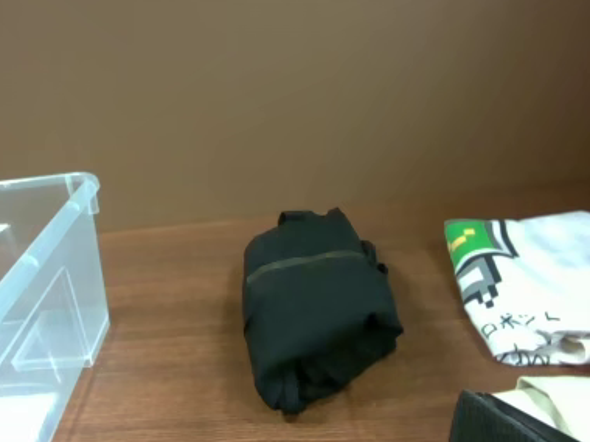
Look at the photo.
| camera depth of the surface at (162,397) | 35.3 cm |
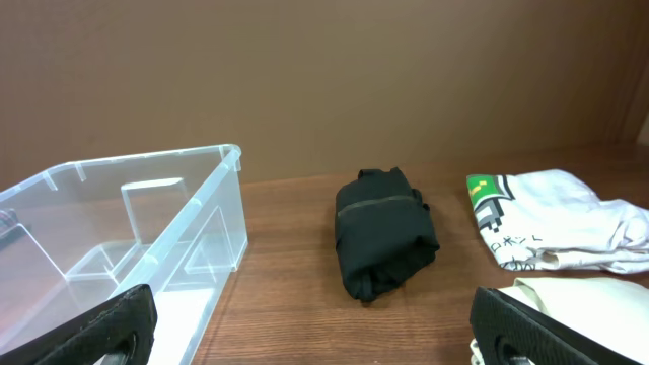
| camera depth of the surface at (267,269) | 40.3 cm |
